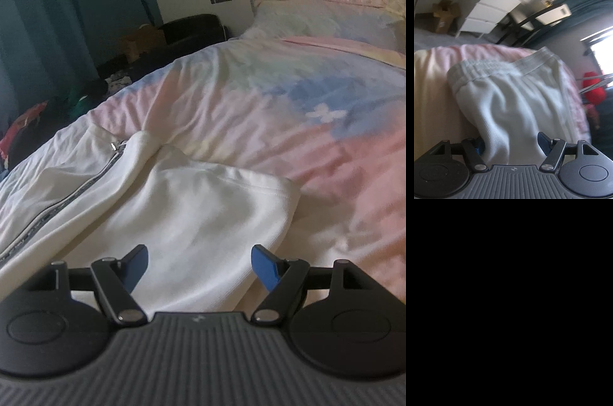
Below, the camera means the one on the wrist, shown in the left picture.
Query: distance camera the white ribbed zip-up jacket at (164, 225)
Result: 9.5 inches.
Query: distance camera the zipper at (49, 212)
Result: 12.3 inches.
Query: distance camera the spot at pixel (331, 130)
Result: 11.7 inches.
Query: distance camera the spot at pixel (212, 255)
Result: 8.3 inches.
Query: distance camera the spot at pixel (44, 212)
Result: 12.5 inches.
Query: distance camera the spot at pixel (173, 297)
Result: 7.6 inches.
